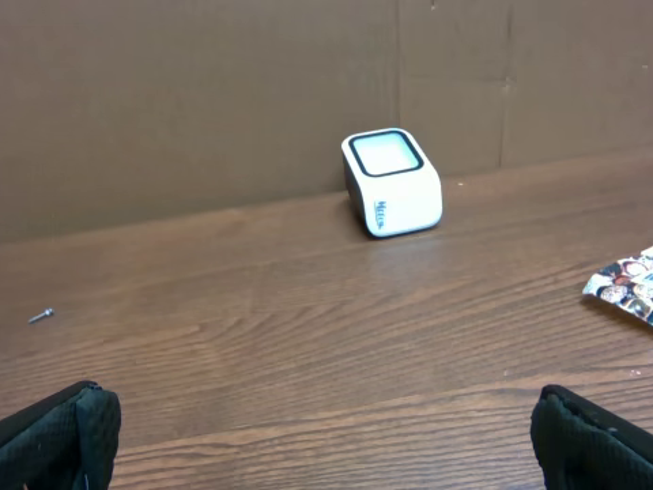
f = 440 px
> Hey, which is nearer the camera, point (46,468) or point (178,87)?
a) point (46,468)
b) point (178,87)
a
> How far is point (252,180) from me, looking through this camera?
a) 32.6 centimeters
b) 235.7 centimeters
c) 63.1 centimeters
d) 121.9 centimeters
c
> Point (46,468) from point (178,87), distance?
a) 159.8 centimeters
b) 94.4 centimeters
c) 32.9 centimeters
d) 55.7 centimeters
d
